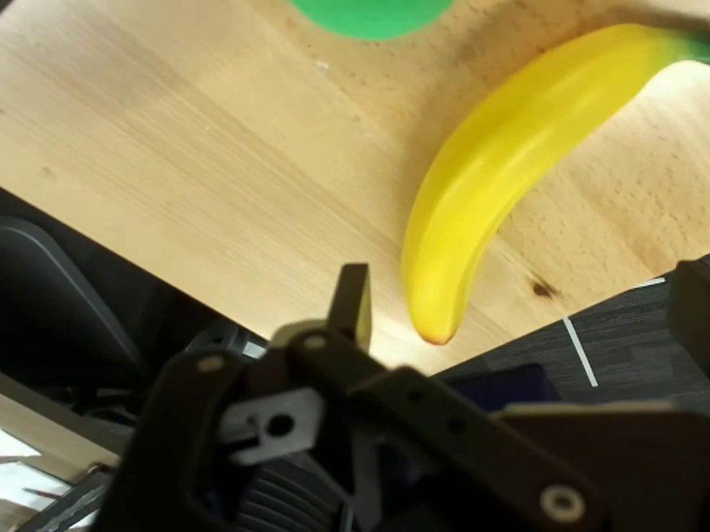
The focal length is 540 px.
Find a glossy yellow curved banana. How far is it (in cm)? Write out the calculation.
Pixel: (492, 162)
Endpoints: (403, 286), (649, 27)
Apparent span = sqrt((649 - 403)^2 + (286 - 27)^2) = 357 px
Physical span ≈ 13.6 cm
Distance from the camera = focal length * physical span / apparent span = 540 * 13.6 / 357 = 20.6 cm
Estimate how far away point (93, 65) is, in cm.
21.9
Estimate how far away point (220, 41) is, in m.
0.207
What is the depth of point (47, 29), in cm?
21.0
